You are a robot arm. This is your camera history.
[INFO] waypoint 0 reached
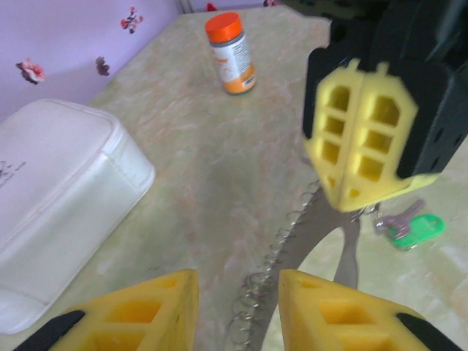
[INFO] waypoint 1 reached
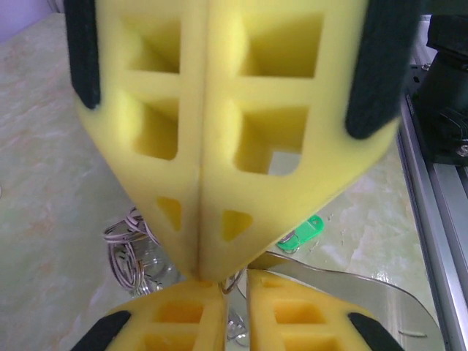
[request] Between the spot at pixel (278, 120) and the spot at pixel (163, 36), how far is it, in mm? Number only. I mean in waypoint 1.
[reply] 22
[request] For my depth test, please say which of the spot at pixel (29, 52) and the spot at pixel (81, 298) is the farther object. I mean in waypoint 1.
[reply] spot at pixel (29, 52)
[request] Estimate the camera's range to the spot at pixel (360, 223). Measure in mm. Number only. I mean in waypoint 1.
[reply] 260
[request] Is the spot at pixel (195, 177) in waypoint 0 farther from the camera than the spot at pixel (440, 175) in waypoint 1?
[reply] Yes
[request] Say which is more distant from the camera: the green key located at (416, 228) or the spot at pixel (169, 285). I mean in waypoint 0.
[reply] green key located at (416, 228)
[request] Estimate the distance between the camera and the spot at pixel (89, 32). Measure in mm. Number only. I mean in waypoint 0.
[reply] 592
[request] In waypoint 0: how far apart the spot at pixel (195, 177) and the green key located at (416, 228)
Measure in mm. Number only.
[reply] 250
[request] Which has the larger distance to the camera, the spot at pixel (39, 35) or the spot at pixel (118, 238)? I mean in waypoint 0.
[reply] spot at pixel (39, 35)
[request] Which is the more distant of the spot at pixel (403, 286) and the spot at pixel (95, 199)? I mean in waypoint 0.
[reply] spot at pixel (95, 199)
